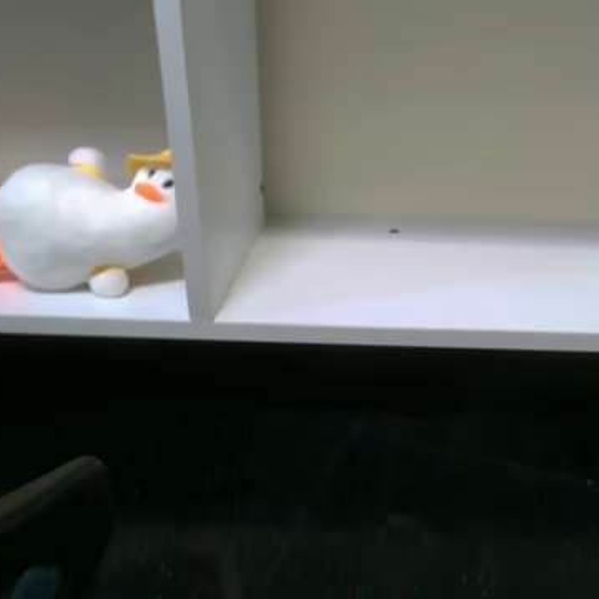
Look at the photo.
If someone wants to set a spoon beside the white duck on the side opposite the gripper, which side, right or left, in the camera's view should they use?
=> left
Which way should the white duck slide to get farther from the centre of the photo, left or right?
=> left
